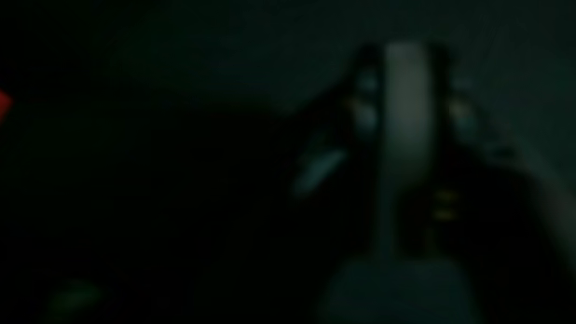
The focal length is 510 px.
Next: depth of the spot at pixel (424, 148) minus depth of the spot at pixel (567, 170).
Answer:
approximately -4.3 cm
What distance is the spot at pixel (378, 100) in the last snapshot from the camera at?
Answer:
approximately 9.9 cm
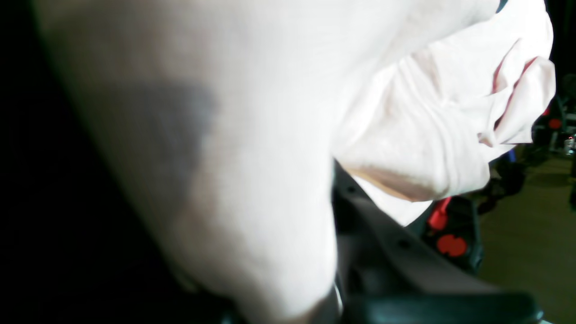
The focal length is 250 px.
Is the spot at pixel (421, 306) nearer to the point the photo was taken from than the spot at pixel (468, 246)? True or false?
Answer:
true
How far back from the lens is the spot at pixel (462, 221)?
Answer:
approximately 22.4 cm
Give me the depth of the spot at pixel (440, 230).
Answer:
approximately 22.7 cm
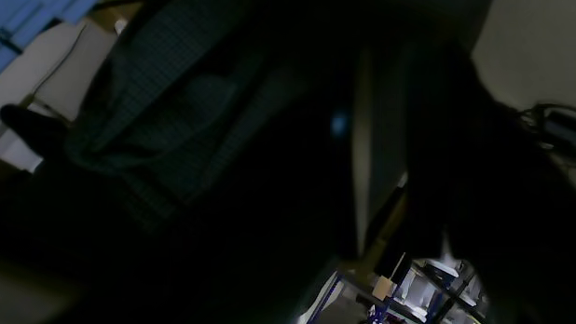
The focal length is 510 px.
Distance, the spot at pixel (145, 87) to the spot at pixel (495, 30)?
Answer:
approximately 150.3 cm
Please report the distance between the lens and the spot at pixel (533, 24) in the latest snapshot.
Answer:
approximately 143.6 cm
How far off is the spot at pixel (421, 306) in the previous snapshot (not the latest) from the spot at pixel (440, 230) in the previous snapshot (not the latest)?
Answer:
approximately 22.4 cm
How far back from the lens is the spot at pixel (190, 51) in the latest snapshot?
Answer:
approximately 41.0 cm
